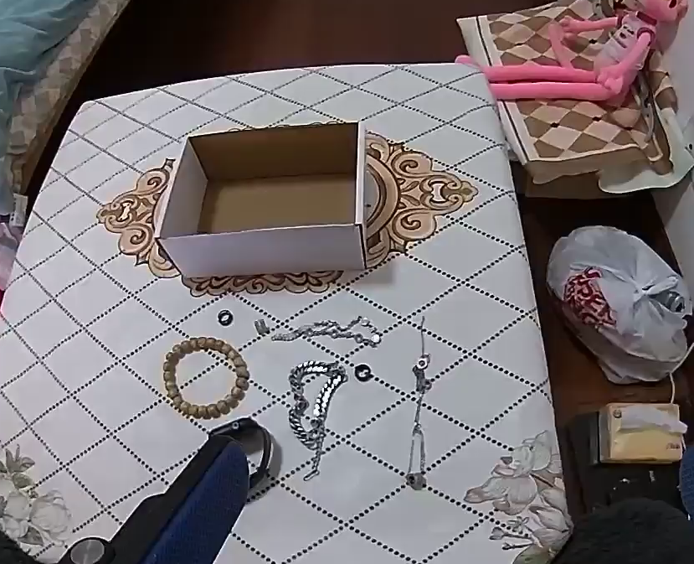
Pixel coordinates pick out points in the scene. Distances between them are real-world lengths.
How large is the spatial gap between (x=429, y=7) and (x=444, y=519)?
4.972 feet

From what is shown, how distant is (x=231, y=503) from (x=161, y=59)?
5.308ft

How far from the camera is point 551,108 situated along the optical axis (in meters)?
0.862

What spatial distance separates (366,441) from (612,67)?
28.82 inches

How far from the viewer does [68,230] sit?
21.15 inches

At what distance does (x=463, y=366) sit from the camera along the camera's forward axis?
0.414m

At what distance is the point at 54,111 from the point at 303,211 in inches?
22.80

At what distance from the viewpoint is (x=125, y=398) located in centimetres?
43.3

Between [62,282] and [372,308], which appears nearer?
[372,308]

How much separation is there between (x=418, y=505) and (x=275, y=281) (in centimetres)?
23.3

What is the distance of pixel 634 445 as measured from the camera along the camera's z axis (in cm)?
67.6

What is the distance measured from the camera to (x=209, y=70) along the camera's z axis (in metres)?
1.367

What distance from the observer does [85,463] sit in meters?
0.406

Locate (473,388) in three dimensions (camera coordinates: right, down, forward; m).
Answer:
(0.101, 0.087, 0.403)

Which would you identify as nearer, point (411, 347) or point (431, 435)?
point (431, 435)

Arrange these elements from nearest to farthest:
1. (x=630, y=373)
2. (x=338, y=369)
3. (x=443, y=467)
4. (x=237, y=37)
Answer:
1. (x=443, y=467)
2. (x=338, y=369)
3. (x=630, y=373)
4. (x=237, y=37)

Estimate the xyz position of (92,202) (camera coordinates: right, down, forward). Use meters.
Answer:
(-0.305, -0.092, 0.553)

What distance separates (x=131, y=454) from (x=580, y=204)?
93.2 cm

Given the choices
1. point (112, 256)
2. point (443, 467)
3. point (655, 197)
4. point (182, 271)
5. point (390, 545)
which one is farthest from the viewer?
point (655, 197)

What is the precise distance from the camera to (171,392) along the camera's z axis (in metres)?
0.425

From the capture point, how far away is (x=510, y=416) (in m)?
0.388

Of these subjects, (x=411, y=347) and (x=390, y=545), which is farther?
(x=411, y=347)

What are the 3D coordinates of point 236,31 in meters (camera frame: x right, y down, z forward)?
(-0.379, -0.768, 1.460)
